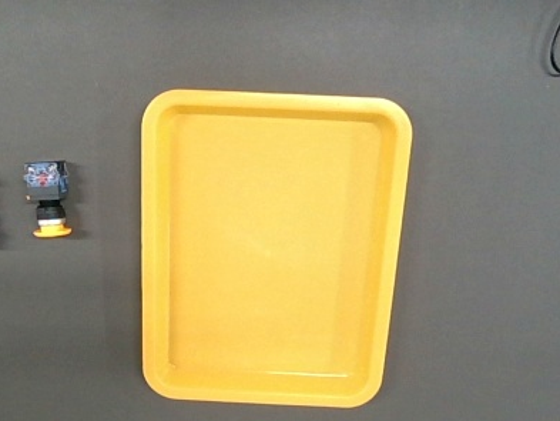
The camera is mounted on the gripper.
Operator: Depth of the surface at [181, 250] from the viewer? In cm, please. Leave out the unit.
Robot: 59.4
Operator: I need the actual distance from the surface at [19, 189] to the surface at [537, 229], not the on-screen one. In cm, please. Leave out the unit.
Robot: 55.8
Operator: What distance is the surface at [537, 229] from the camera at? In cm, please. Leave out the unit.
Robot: 61.5
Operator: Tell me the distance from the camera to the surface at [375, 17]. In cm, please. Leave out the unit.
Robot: 56.9
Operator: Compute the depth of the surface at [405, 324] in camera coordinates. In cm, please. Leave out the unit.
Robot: 62.5
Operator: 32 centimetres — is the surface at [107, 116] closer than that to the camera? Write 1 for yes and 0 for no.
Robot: 0
